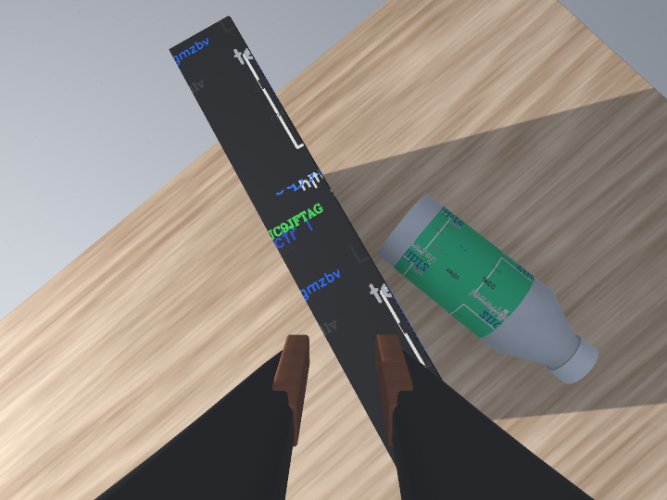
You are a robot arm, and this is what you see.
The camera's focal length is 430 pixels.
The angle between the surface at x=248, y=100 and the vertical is 90 degrees.
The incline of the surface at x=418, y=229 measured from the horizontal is 3 degrees.
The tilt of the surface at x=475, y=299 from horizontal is 29 degrees.
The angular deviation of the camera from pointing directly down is 10 degrees.
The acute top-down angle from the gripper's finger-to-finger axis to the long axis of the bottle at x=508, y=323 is 41 degrees.
